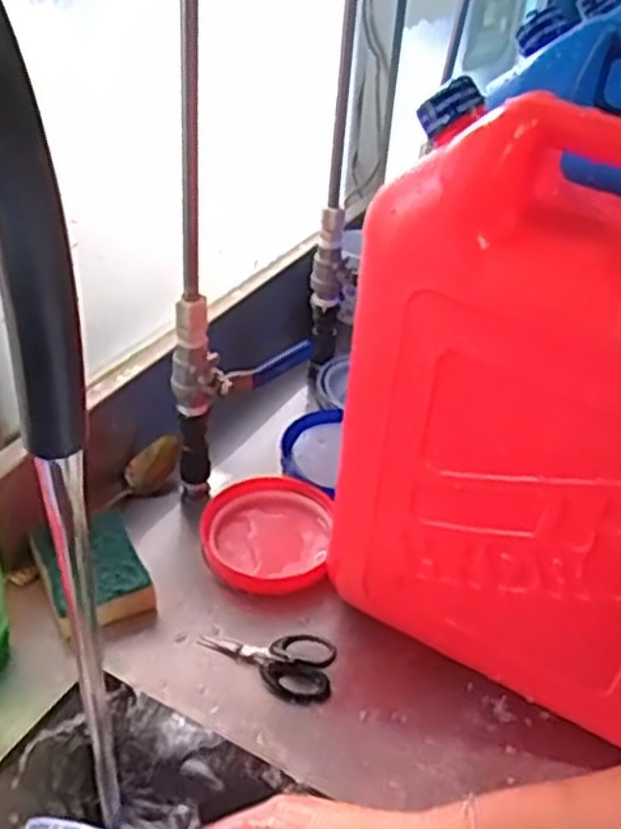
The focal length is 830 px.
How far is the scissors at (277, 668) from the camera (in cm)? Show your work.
Opposite edges: (201, 645), (335, 646)
Actual size across the line of sight ≈ 10.4 cm
Apparent size = √((335 − 201)² + (646 − 645)²) = 134 px
Distance = focal length × actual size ÷ apparent size = 830 × 10.4 ÷ 134 = 64.4 cm
